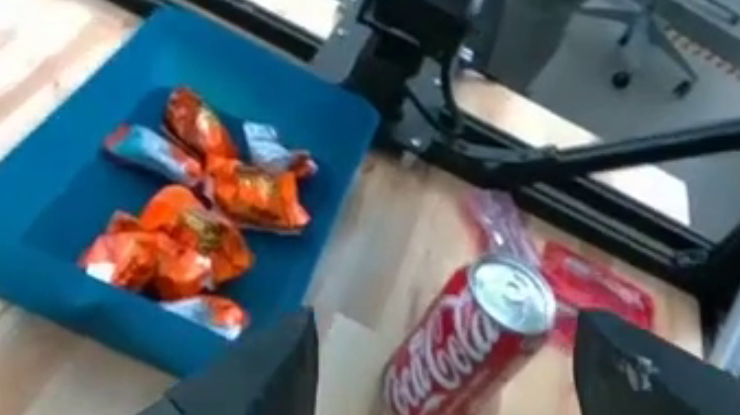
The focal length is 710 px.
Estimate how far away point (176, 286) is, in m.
0.44
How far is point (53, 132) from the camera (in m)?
0.45
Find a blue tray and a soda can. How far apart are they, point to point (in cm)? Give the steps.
Blue tray: pixel (45, 200), depth ≈ 46.0 cm
Soda can: pixel (484, 326), depth ≈ 38.5 cm
Difference across the image ≈ 28.3 cm
Depth difference = 46.0 - 38.5 = 7.5 cm
Straight-line distance = sqrt(difference across the image^2 + depth difference^2) = sqrt(28.3^2 + 7.5^2) = 29.3 cm
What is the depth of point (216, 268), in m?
0.46
